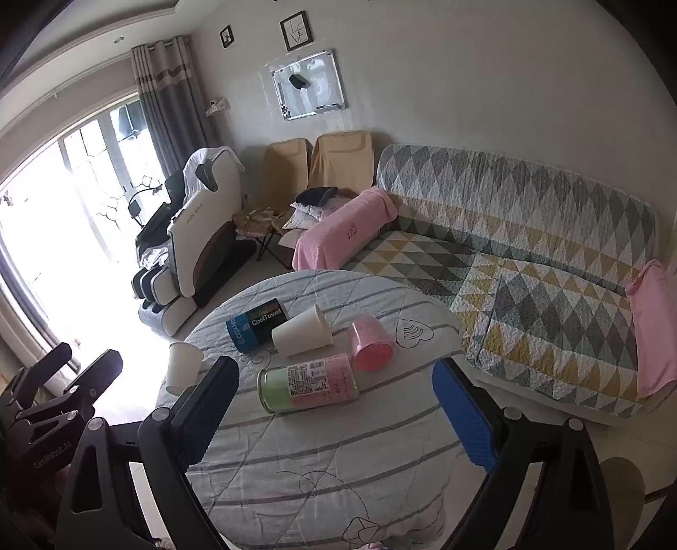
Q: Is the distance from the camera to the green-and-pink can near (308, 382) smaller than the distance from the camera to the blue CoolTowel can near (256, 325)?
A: Yes
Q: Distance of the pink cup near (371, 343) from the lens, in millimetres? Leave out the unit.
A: 351
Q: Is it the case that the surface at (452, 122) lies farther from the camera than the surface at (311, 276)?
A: Yes
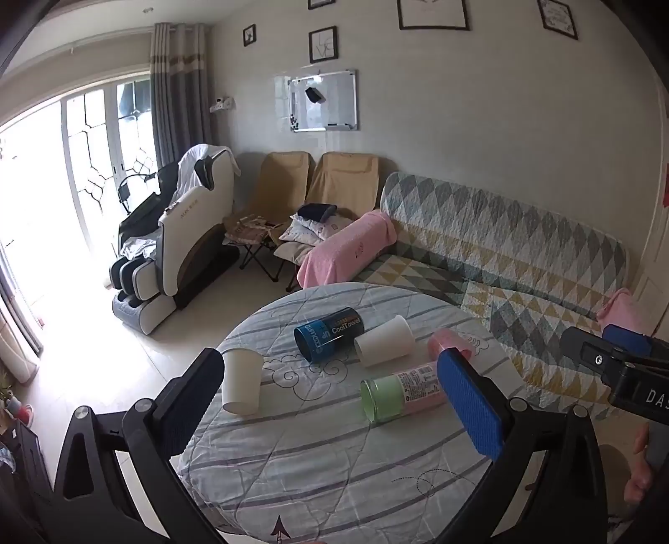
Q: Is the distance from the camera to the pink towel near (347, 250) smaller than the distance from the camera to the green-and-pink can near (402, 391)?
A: No
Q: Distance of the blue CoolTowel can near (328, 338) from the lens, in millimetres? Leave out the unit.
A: 406
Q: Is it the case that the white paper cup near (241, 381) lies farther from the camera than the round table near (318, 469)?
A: Yes
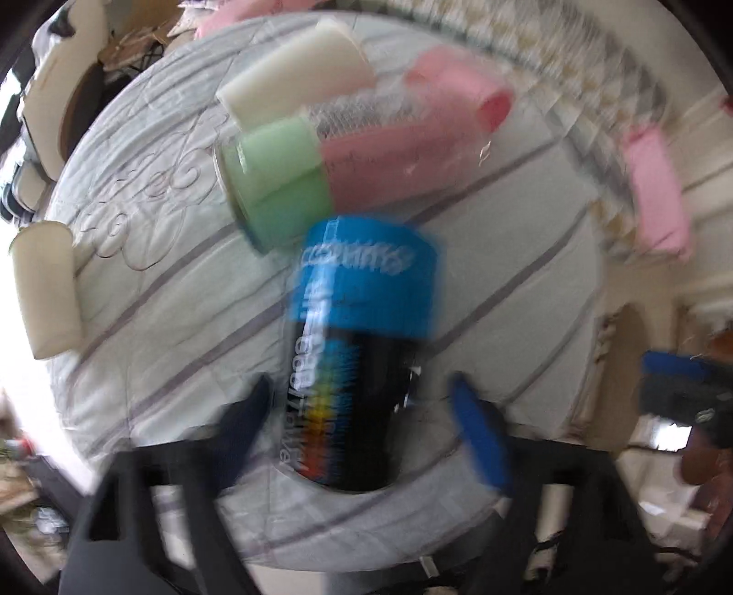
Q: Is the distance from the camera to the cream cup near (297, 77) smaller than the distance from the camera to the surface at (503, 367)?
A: Yes
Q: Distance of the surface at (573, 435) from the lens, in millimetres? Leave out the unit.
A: 159
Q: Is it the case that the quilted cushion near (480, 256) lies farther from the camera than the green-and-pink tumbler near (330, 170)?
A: Yes
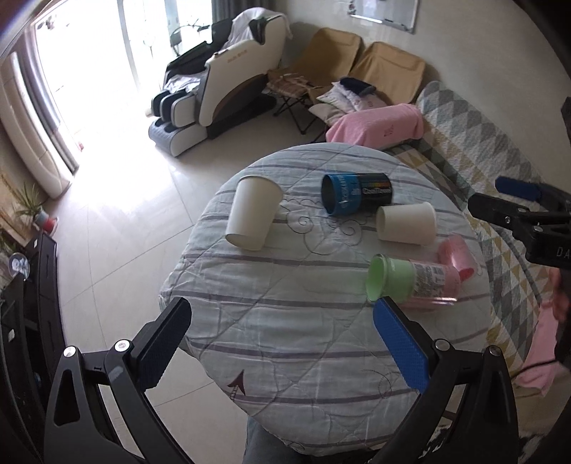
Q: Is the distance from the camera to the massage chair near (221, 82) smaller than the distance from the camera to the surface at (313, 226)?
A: No
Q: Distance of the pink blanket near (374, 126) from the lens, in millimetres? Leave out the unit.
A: 814
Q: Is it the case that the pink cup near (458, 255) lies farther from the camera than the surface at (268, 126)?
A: No
